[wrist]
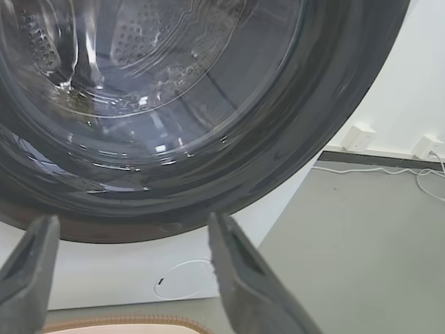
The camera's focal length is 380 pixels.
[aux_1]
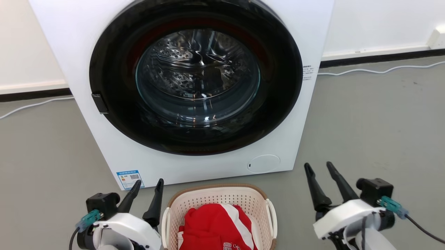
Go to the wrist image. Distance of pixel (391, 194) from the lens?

Relative to the camera, pixel (391, 194) sits at a depth of 1270 millimeters.

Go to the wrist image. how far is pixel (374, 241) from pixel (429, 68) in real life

The direct distance between pixel (429, 68) and pixel (374, 241) works out to 556 millimeters.

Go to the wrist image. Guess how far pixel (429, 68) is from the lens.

Pixel (429, 68) appears at a camera distance of 1227 millimeters.

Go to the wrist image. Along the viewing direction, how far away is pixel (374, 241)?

In camera coordinates, pixel (374, 241) has a depth of 1036 millimeters.

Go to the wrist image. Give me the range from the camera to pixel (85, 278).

The range from the camera to pixel (85, 278) is 499 millimeters.

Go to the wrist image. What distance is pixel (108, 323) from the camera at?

Measured from the camera, pixel (108, 323) is 432 millimeters away.

